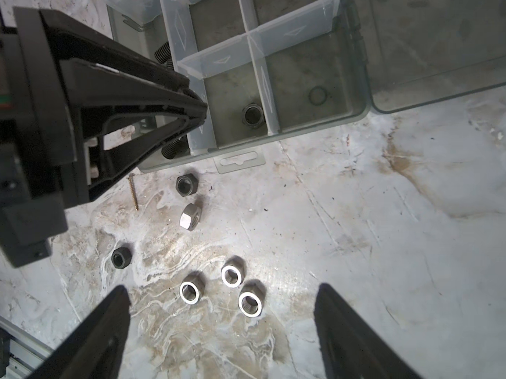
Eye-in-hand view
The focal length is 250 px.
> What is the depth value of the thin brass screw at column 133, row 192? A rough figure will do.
30 cm
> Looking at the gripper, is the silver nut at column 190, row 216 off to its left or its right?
Left
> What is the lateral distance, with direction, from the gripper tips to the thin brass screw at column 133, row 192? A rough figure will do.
Left: 10 cm
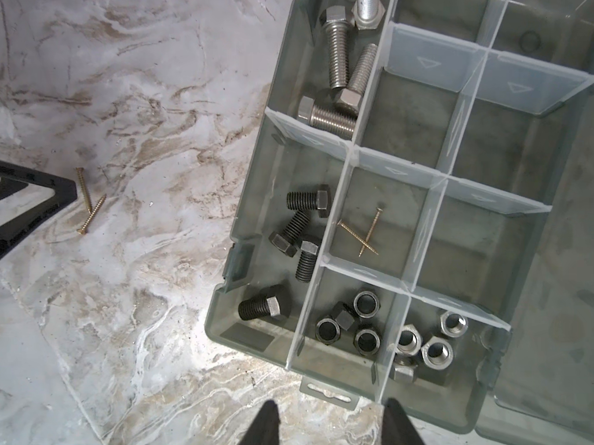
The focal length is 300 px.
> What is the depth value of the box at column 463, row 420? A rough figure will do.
21 cm
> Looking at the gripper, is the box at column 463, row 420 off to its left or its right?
Right
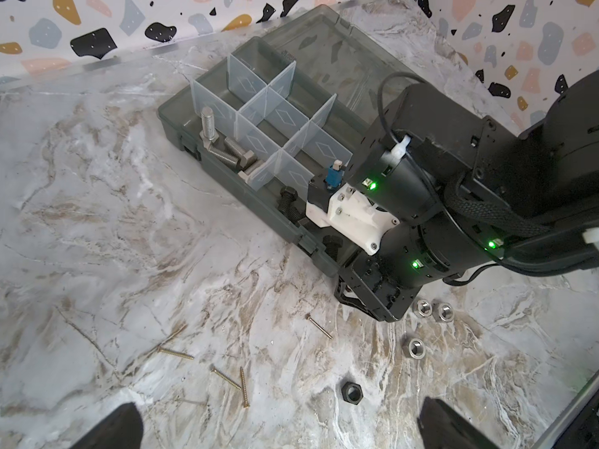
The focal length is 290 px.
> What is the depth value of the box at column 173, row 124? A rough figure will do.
35 cm
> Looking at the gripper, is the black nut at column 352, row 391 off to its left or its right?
Right
